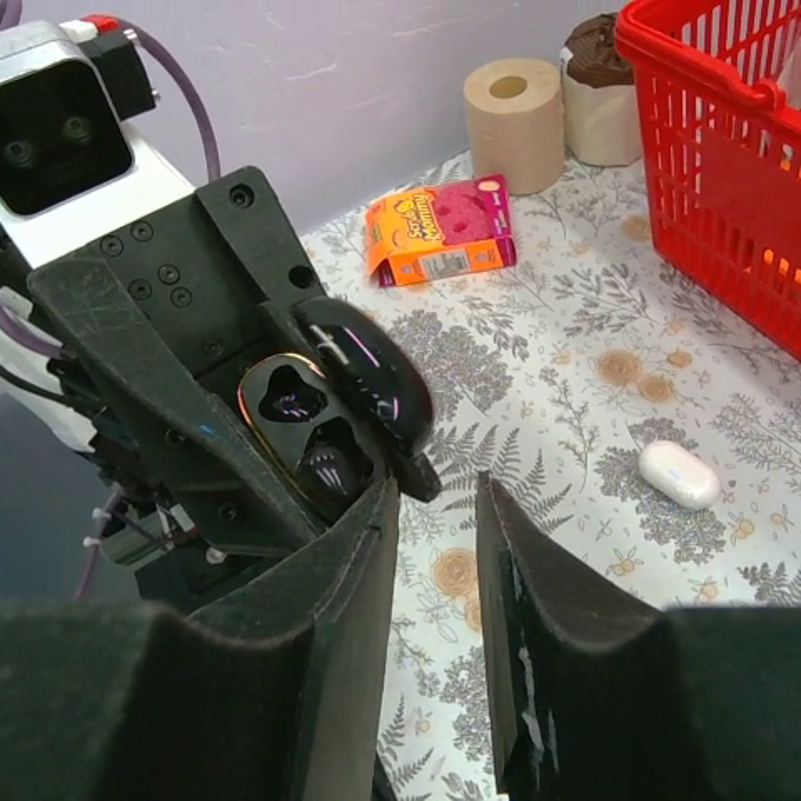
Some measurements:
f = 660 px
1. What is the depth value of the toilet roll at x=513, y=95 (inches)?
It's roughly 27.9 inches from the lens.
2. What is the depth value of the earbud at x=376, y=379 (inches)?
It's roughly 6.0 inches from the lens.
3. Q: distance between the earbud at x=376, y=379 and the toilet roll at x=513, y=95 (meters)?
Somewhere around 0.656 meters.
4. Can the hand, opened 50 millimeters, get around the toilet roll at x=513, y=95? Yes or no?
No.
